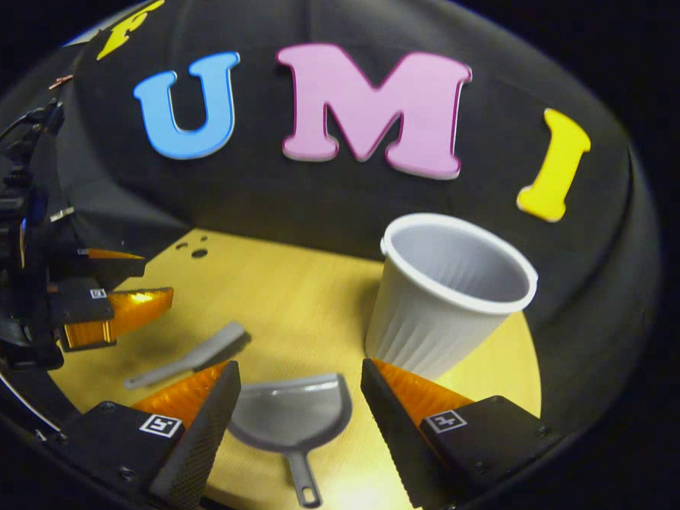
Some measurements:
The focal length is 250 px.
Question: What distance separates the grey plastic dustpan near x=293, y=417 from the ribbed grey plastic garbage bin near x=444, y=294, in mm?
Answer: 290 millimetres.

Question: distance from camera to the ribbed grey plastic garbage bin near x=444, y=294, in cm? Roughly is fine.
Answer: 23 centimetres.

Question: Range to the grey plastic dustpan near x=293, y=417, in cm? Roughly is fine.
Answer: 28 centimetres.

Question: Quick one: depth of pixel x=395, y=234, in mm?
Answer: 334 millimetres.

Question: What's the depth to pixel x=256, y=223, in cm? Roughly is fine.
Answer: 62 centimetres.

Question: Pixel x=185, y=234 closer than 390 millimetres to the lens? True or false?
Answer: False.

